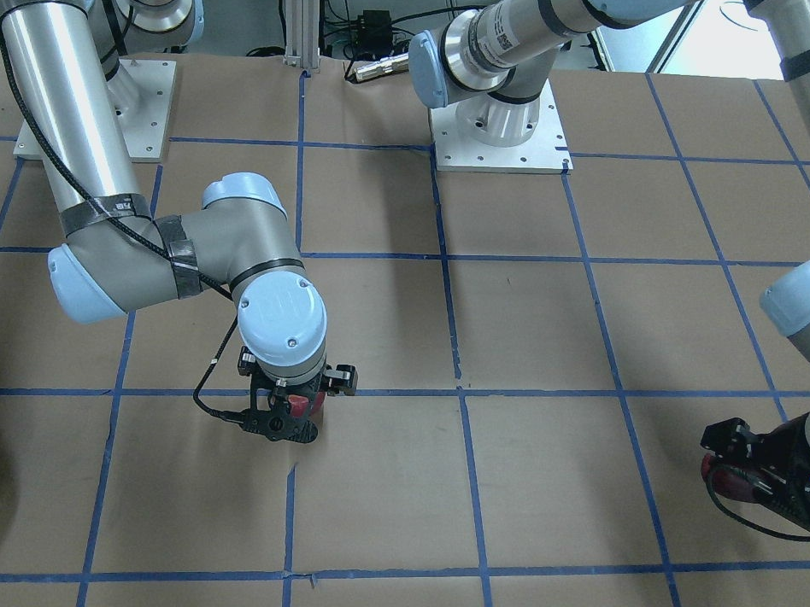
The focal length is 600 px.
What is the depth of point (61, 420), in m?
0.819
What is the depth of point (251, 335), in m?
0.508
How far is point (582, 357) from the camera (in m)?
0.903
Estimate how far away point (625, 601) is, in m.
0.739
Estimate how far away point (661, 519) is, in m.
0.790
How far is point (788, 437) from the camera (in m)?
0.629
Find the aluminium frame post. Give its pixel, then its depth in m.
(302, 11), 1.092 m
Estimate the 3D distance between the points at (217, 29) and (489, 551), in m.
2.136
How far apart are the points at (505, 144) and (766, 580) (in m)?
0.768
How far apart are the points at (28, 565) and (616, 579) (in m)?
0.727
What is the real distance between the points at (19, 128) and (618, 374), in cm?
110.0
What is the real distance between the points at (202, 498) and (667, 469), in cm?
63.5
